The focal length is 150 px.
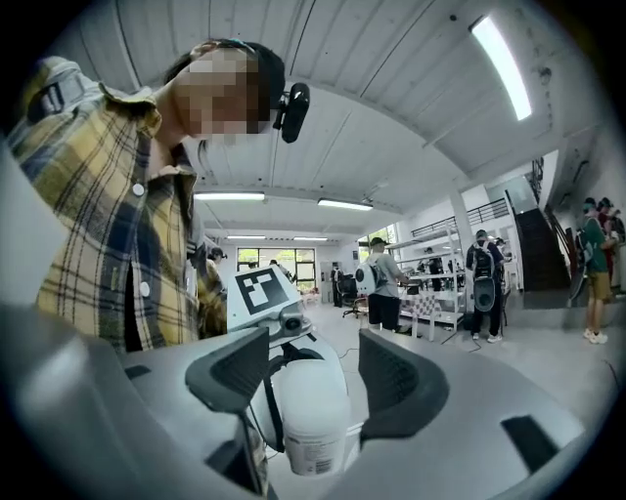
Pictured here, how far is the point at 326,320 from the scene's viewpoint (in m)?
3.628

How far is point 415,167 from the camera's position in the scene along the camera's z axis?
2002mm

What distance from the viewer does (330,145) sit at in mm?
1702

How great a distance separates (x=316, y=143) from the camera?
1.666 meters

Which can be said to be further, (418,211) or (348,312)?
(348,312)

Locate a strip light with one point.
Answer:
[504,63]

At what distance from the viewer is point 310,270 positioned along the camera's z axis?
17.988ft

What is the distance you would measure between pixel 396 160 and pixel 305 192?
171.7 cm

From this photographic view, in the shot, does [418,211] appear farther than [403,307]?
Yes

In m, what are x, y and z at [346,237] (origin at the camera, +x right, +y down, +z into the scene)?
(1.207, -0.684, 5.175)

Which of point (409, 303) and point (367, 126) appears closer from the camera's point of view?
point (367, 126)

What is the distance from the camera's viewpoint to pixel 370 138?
155.2 centimetres

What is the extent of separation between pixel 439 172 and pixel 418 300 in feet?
7.679

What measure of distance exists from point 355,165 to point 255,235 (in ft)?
12.153

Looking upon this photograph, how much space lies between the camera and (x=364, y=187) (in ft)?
8.967

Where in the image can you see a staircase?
(544, 244)

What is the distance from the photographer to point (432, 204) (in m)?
2.702

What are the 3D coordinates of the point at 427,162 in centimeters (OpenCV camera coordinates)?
(189.0, -155.6, 182.8)

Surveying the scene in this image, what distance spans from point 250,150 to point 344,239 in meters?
4.221
